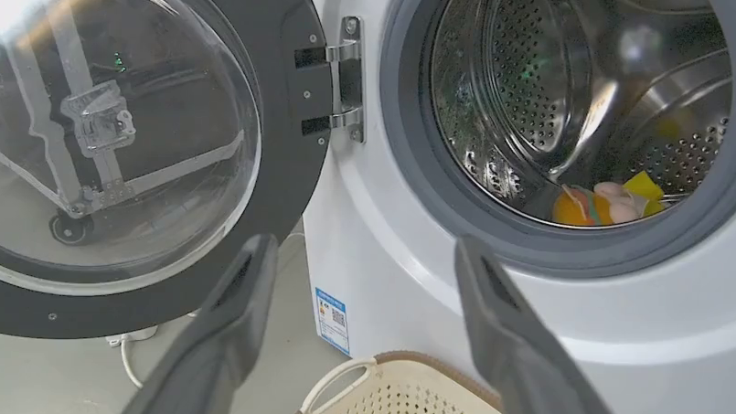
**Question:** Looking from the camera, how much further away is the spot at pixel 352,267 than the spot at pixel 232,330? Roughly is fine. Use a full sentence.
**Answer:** The difference in camera distance, the spot at pixel 352,267 minus the spot at pixel 232,330, is 55 centimeters.

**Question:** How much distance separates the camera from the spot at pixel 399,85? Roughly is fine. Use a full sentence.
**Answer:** The spot at pixel 399,85 has a depth from the camera of 49 centimeters.

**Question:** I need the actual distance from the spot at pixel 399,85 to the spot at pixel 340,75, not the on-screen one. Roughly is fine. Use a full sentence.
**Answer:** In the real scene, the spot at pixel 399,85 and the spot at pixel 340,75 are separated by 7 centimeters, point to point.

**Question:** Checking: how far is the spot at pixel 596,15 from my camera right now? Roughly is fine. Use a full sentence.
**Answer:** Looking through the camera, the spot at pixel 596,15 is about 67 centimeters away.

